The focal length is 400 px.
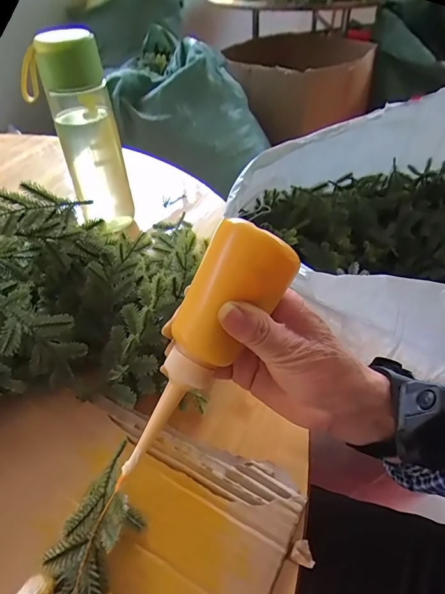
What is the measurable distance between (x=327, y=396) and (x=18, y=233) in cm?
28.4

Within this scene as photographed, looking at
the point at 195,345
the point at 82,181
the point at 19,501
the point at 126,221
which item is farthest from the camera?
the point at 126,221

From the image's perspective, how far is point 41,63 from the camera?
1.330ft

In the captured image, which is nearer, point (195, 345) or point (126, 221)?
point (195, 345)

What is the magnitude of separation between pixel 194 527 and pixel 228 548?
26 mm

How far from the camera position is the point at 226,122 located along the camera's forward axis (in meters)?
1.279

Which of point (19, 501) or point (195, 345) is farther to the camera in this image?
point (19, 501)

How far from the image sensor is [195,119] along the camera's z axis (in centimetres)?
122.3

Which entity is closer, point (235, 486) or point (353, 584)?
point (235, 486)

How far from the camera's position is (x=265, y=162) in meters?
0.527

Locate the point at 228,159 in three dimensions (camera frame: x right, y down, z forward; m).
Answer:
(0.020, -0.448, 1.298)

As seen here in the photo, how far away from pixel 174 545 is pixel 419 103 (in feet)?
2.129

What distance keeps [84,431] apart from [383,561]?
0.289 meters

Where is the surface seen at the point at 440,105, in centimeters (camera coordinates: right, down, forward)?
(34.5, -30.1, 62.7)

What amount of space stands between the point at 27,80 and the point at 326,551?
56.8 cm

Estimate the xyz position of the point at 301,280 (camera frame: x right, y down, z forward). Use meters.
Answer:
(0.078, -0.016, 0.393)

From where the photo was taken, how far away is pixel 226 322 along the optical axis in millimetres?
219

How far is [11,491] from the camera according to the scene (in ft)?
0.925

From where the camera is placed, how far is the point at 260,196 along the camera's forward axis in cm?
62.9

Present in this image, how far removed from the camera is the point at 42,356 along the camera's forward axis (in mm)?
317

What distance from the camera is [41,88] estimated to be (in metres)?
0.433

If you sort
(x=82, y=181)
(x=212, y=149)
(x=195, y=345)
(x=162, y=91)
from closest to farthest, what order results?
(x=195, y=345) < (x=82, y=181) < (x=162, y=91) < (x=212, y=149)

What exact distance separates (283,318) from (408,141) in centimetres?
62.5
